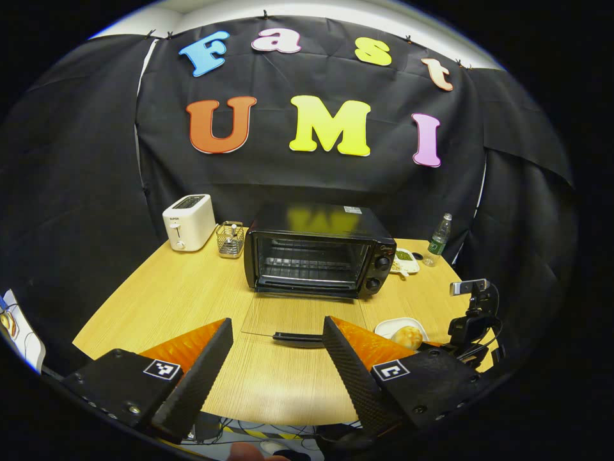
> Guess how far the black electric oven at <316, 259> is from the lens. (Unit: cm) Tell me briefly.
Roughly 53.5 cm from the viewpoint.
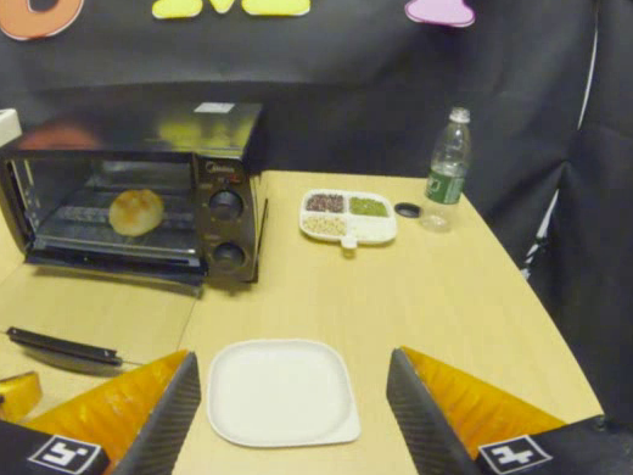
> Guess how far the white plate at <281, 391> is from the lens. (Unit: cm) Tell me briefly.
Roughly 35.9 cm from the viewpoint.
